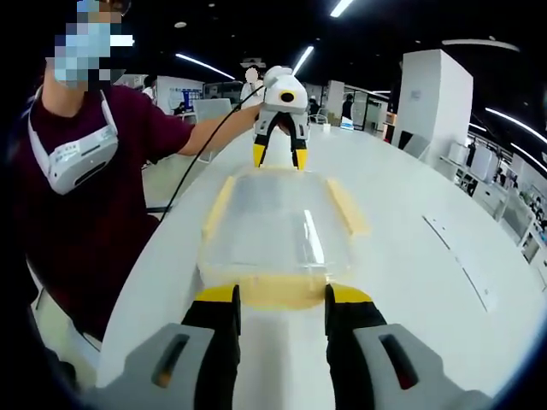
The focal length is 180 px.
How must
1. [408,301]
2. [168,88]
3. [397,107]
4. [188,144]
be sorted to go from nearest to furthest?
[408,301] < [188,144] < [397,107] < [168,88]

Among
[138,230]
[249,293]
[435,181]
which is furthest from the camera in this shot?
[435,181]

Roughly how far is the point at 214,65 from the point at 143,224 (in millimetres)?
6775

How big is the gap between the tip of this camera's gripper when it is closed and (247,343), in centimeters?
8.8

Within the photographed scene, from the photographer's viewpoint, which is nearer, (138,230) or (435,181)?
(138,230)

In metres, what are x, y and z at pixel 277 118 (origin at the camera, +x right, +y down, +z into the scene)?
(-0.013, -0.174, 0.319)

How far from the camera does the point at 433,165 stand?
196.8 cm

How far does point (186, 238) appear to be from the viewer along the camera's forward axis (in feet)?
0.811

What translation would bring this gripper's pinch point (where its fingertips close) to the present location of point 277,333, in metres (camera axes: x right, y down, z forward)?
(-0.018, 0.069, 0.020)

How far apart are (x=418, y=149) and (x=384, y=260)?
163.7 centimetres

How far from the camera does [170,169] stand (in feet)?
8.328

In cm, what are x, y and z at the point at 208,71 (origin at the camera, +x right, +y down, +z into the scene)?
(-275.8, -505.2, 481.0)

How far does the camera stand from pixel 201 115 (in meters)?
1.285

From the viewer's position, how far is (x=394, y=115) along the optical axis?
2835 millimetres

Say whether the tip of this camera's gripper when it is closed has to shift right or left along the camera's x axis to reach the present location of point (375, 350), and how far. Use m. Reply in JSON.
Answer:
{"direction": "right", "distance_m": 0.022}

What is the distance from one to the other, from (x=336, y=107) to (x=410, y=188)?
6211mm

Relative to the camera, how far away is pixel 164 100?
438.2cm

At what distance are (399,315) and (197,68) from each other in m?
7.358

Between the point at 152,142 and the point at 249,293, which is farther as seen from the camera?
the point at 152,142

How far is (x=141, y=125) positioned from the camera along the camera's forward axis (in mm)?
289

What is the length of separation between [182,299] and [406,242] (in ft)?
1.185

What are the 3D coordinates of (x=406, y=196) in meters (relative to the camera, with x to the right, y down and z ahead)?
(0.353, -0.033, 0.436)

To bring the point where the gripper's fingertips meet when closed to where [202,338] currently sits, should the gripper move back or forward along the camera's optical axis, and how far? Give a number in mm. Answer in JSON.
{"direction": "back", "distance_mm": 78}

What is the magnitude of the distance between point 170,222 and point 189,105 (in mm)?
7472

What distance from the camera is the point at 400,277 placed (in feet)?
0.685

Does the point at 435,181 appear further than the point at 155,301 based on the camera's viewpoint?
Yes

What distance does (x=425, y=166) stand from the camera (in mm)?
864
